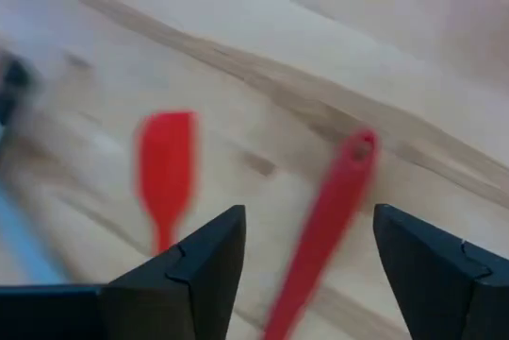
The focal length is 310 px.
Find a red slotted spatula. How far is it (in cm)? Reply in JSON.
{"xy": [326, 225], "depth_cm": 16.2}
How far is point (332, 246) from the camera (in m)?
0.162
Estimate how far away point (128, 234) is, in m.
0.193
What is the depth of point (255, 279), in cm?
17.7
